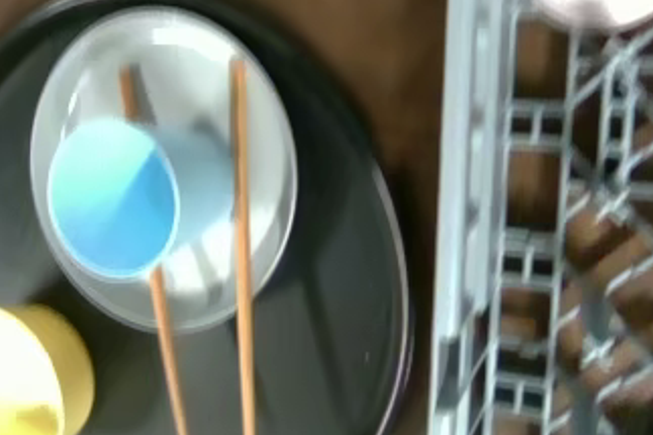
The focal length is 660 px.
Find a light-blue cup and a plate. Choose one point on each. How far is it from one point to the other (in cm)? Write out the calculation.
Light-blue cup: pixel (138, 179), depth ≈ 32.4 cm
Plate: pixel (166, 39), depth ≈ 38.7 cm
Difference across the image ≈ 8.4 cm
Depth difference = 38.7 - 32.4 = 6.3 cm
Distance = sqrt(difference across the image^2 + depth difference^2) = sqrt(8.4^2 + 6.3^2) = 10.5 cm
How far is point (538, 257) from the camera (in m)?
0.323
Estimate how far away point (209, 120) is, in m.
0.388
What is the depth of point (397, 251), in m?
0.339
